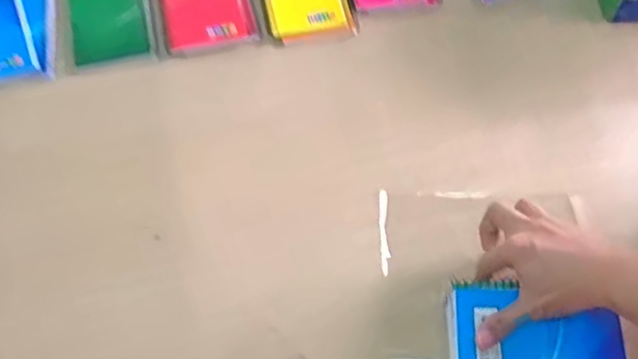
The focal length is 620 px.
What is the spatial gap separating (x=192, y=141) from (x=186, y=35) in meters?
0.139

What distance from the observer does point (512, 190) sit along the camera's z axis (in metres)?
0.609

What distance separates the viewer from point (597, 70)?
2.156 feet

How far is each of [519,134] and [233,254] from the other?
31.3cm

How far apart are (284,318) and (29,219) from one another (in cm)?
24.9

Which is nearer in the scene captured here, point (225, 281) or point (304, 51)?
point (225, 281)

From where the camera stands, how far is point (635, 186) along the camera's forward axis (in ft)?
1.981

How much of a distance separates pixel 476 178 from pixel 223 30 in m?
0.321

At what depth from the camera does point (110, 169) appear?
612 mm

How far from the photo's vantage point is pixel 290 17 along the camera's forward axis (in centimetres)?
71.4

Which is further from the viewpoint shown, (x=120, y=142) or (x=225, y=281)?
(x=120, y=142)

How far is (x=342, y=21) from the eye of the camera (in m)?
0.716

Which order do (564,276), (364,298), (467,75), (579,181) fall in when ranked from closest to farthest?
(564,276), (364,298), (579,181), (467,75)

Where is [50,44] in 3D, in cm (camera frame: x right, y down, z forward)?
(-28.2, -14.2, 71.1)

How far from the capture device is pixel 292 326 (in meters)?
0.536

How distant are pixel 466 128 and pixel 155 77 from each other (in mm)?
327

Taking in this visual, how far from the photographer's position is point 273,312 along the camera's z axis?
1.785 ft

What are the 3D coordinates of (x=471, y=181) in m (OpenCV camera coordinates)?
(0.155, 0.002, 0.616)

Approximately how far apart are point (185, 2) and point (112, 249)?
1.000ft

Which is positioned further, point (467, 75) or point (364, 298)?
point (467, 75)

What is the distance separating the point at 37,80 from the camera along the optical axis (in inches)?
26.73

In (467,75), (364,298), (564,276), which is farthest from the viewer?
(467,75)

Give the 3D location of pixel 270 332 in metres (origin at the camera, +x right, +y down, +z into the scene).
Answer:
(-0.040, 0.132, 0.534)
